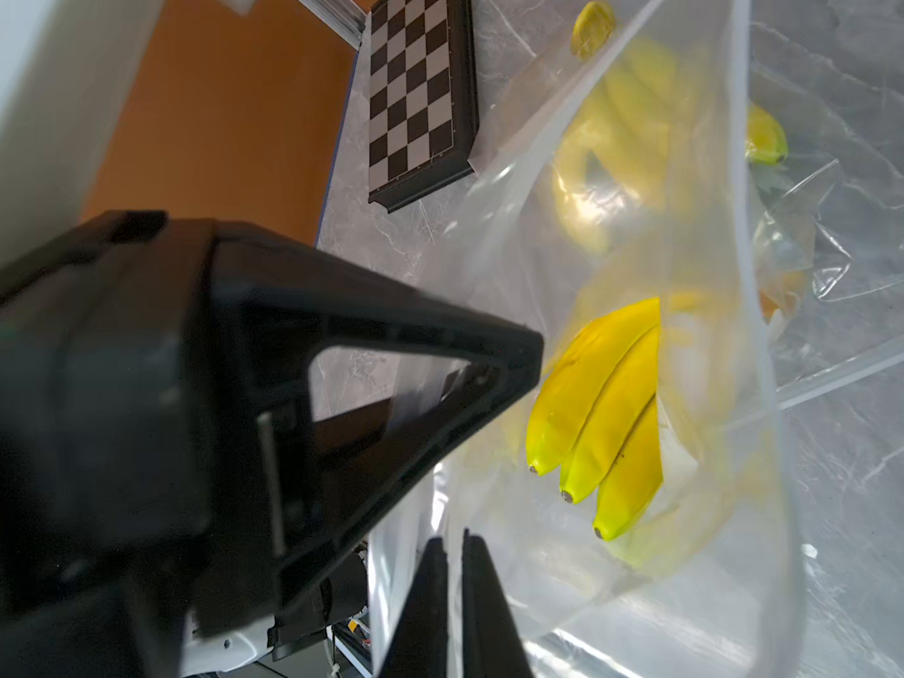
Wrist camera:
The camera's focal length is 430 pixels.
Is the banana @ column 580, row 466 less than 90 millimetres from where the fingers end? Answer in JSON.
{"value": false}
